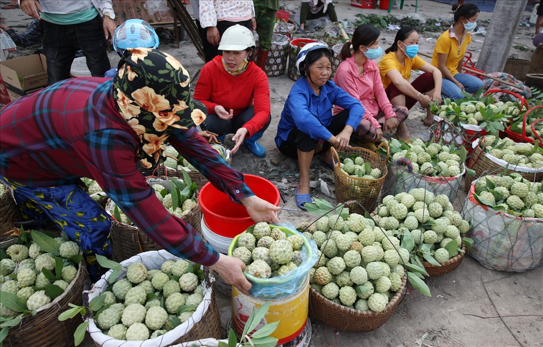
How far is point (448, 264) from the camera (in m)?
2.576
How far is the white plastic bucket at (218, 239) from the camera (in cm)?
223.2
